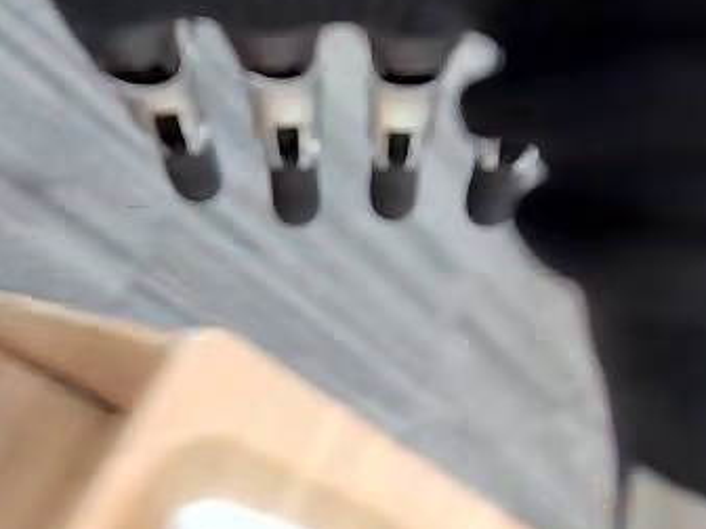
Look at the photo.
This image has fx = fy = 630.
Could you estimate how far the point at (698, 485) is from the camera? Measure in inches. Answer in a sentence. The camera sees the point at (698, 485) at a depth of 2.2 inches.
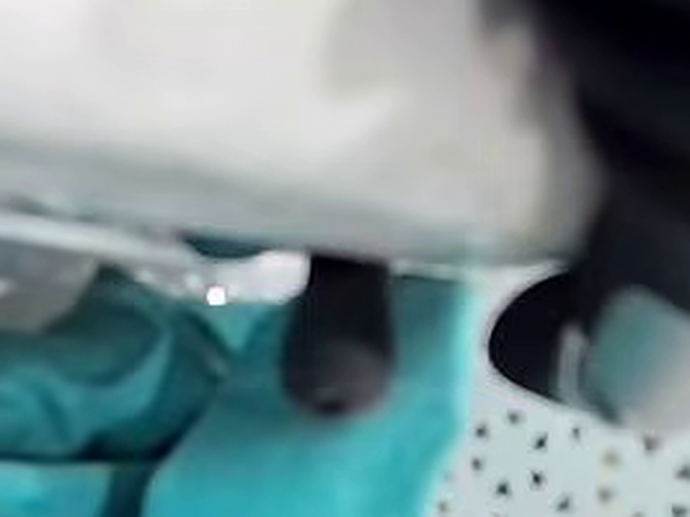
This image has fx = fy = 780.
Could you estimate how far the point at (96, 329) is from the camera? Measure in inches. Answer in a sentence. The camera sees the point at (96, 329) at a depth of 5.2 inches.
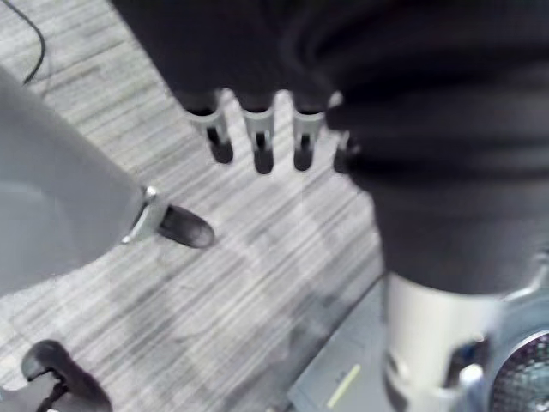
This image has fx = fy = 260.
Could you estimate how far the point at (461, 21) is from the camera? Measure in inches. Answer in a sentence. The camera sees the point at (461, 21) at a depth of 1.5 inches.
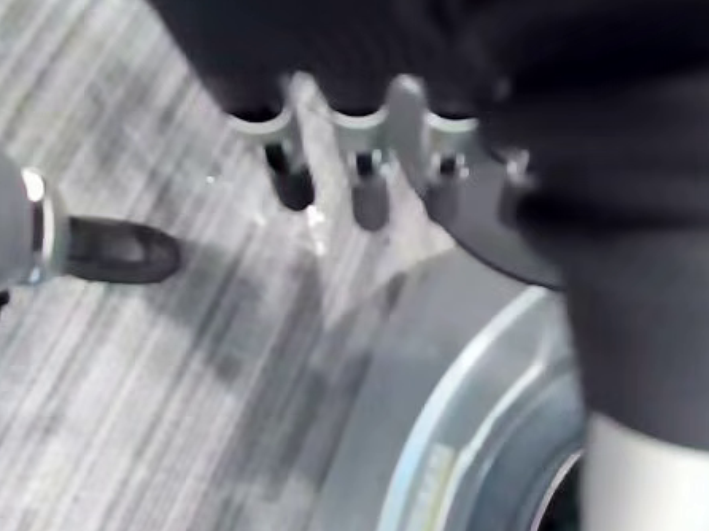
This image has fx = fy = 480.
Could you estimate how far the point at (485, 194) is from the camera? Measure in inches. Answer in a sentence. The camera sees the point at (485, 194) at a depth of 13.8 inches.
